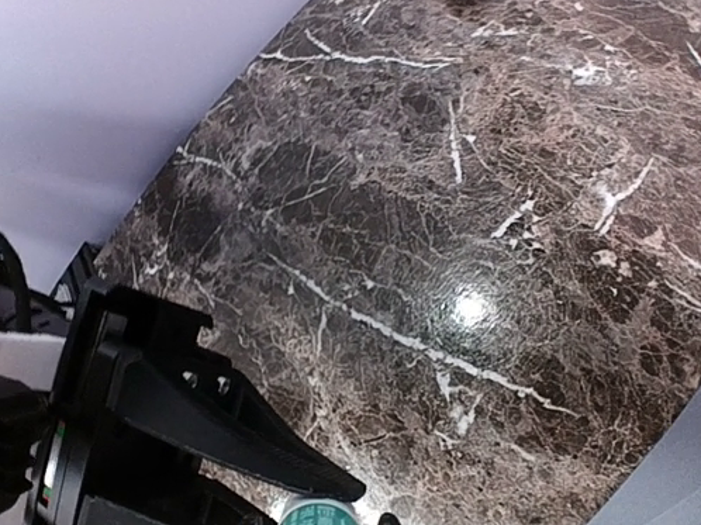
Query: So how far away from us is pixel 667,251 in this picture? Use millimetres. A rough figure will do.
Result: ~257 millimetres
Query: Where along the depth axis is pixel 608,413, counting from the camera? Use millimetres. A rough figure will do.
Result: ~240 millimetres
Query: How far do you reckon pixel 338,138 is from pixel 608,413? Use millimetres. A rough figure will do.
Result: ~321 millimetres
Query: Tell me how far it is between pixel 667,251 and pixel 249,306. Use millimetres. A rough figure will do.
Result: ~324 millimetres
Query: Pixel 338,138 or pixel 320,493: which one is nearer the camera?
Result: pixel 320,493
Query: What distance is there between pixel 320,493 and pixel 83,72? Use millimetres. A rough figure will do.
Result: ~561 millimetres
Query: How far does pixel 83,72 lie from the point of view of this shot? Use millimetres. A rough figure will do.
Result: ~489 millimetres
Query: Camera distance of pixel 249,306? Use millimetres. A rough figure will do.
Result: ~407 millimetres
